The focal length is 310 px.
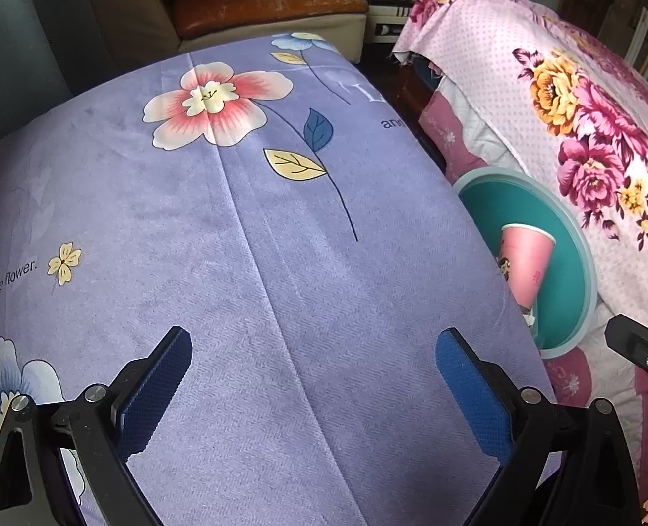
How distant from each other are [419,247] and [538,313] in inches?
12.22

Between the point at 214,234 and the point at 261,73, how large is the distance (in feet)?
0.72

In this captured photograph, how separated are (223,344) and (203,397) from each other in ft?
0.12

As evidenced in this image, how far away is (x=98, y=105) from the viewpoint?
10.80 inches

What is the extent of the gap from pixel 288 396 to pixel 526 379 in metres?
0.16

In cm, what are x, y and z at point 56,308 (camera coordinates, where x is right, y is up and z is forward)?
(-20.8, -4.0, 16.8)

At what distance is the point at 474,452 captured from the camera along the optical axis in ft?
0.49

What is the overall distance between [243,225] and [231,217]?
12mm

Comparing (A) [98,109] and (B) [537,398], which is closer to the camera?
(B) [537,398]

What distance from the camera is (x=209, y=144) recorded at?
0.24 metres

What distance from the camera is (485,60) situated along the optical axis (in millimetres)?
404

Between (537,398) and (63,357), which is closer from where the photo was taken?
(537,398)

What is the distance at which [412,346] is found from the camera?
0.586 ft

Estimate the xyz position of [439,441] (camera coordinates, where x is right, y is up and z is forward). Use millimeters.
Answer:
(71, -109, 153)

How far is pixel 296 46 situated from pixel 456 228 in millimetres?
322

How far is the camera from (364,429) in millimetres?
156

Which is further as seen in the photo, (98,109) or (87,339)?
(98,109)

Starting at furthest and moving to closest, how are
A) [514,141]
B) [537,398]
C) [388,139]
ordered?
[514,141] > [388,139] > [537,398]

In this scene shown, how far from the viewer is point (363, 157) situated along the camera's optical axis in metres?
0.24

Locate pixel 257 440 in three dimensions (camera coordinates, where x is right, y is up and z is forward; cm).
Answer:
(-3.7, -10.2, 15.0)

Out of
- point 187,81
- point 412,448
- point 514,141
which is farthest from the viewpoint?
point 514,141

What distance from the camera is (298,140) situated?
248mm

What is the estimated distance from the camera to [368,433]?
0.15m
